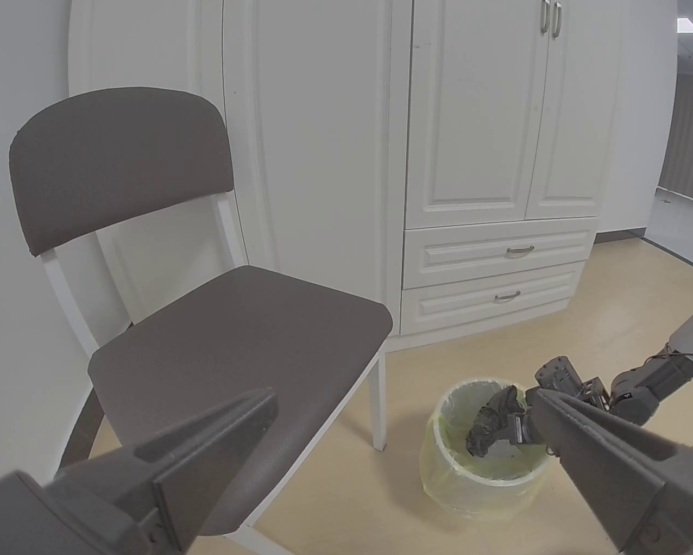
Prompt: Tell me the distance from the camera to the spot at [576, 204]. Measure in mm. Number only.
Response: 735

Prompt: How far do you reckon the spot at [298, 259] is from the spot at [380, 440], in mm? Number only.
Response: 482

Prompt: Depth reading at the spot at [298, 259], in mm? Number only.
Response: 717

Prompt: Is the spot at [380, 440] more than 1000 millimeters from where the picture was taken?
Response: Nope.

Prompt: Please tell me the depth of the spot at [237, 154] as seen from the camera. Measure in mm. Number only.
Response: 569

Prompt: Can you tell how far the spot at [598, 241] is from the camera, in mm? Number only.
Response: 1574

Prompt: How far does the spot at [562, 424] lie from the point of view of this shot, in mm? Number only.
Response: 60

Prompt: Is the gap between the camera and the spot at [315, 302] smaller than 300 millimeters?
Response: Nope.

